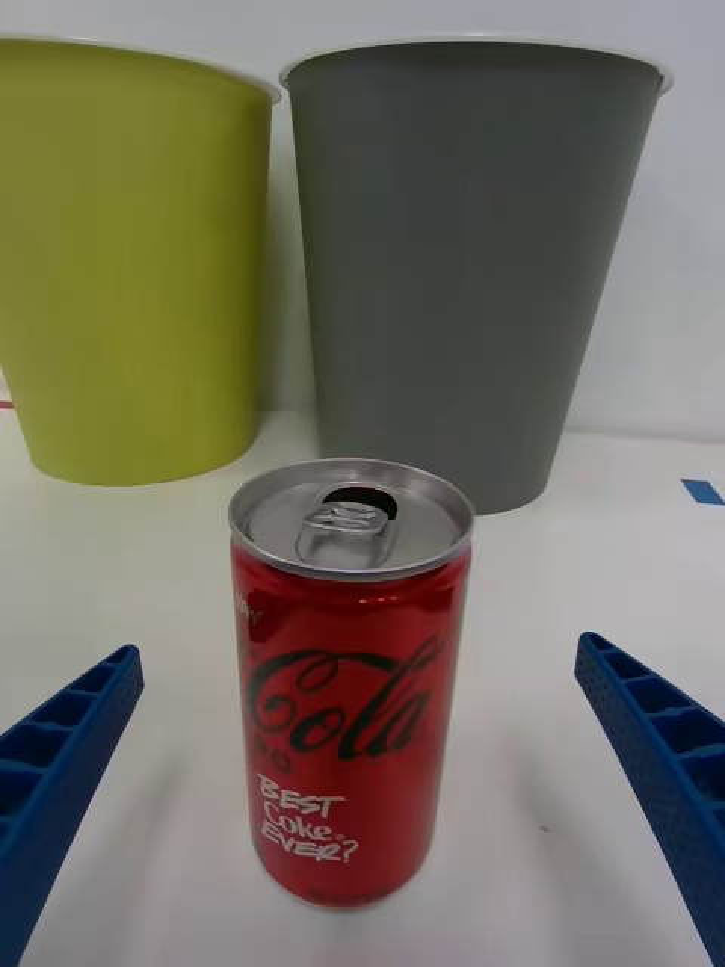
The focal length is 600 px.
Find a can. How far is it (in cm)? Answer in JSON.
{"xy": [352, 679], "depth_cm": 11.3}
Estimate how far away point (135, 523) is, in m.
0.336
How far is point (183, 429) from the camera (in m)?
0.379
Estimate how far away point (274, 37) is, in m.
0.408
